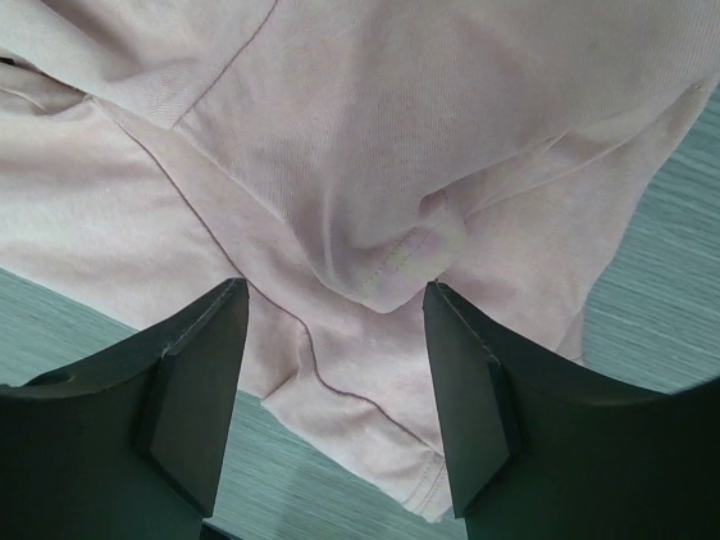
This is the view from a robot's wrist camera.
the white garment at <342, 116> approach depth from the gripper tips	2.4 in
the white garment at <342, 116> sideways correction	0.1 in right
